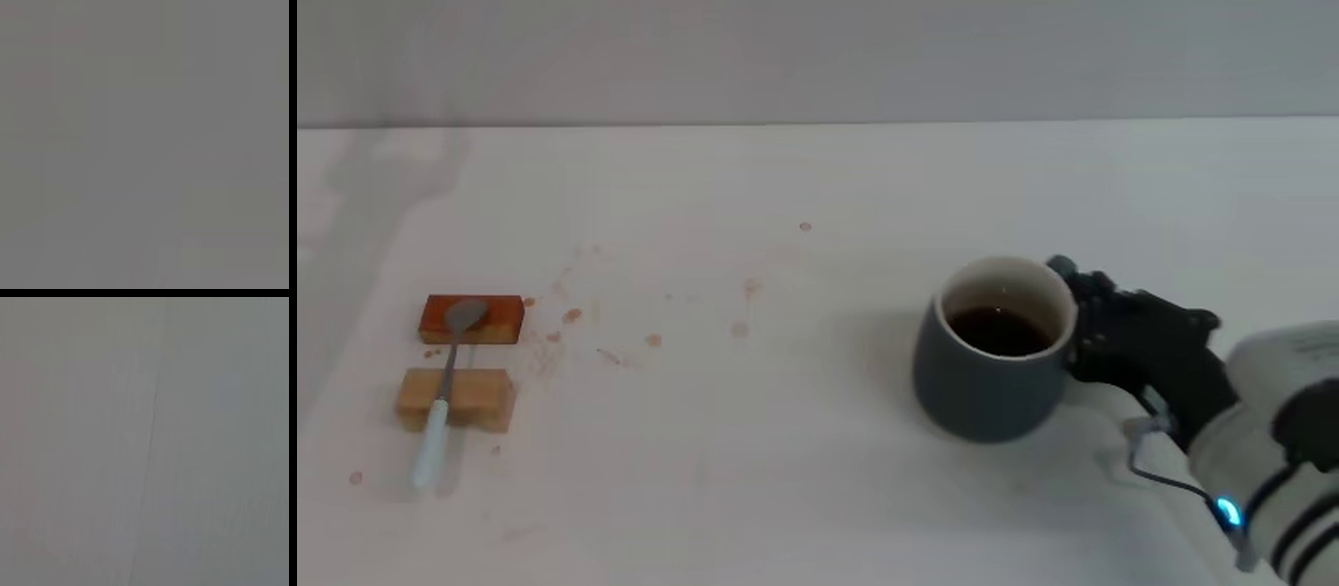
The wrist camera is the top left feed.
depth to the grey wall @ (181, 134) (inches):
15.3
the spot at (139, 160) distance from lens (inches):
15.6
viewer distance to the spot at (196, 250) (inches):
15.8
the spot at (97, 154) depth (from camera) (inches):
15.8
the spot at (77, 220) depth value (inches):
16.2
straight-line distance the grey wall @ (181, 134) to the spot at (42, 74) (inches):
2.6
real distance the spot at (139, 160) to the spot at (77, 220) (inches):
1.7
distance camera to the spot at (42, 74) (inches):
15.6
